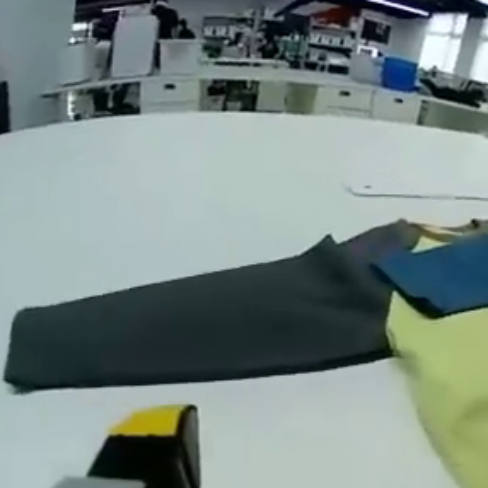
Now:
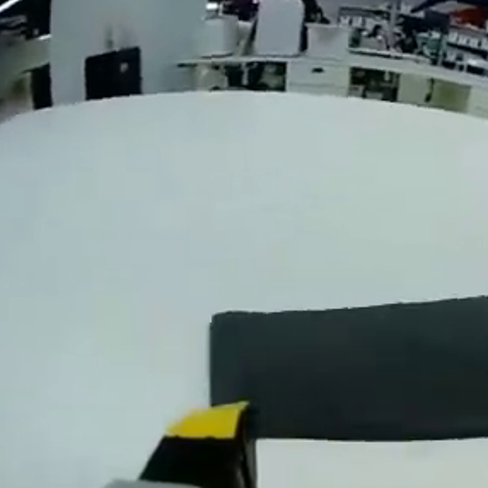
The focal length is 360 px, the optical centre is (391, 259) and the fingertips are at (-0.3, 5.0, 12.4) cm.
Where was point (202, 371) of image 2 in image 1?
[7, 358]
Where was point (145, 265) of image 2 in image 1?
out of view
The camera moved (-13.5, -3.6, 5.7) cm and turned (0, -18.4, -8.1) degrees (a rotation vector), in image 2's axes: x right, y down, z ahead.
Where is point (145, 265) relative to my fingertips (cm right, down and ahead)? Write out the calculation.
Same point in image 1: out of view, so can't triangulate
Estimated depth ≈ 26.3 cm
Right of the camera ≈ -21.7 cm
Down from the camera ≈ 0.5 cm
From the fingertips = (right, down, depth) − fingertips = (-21.7, 0.5, 26.3) − (-0.3, 5.0, 12.4) = (-21.4, -4.5, 13.9) cm
Would the fingertips close on that exact spot? no
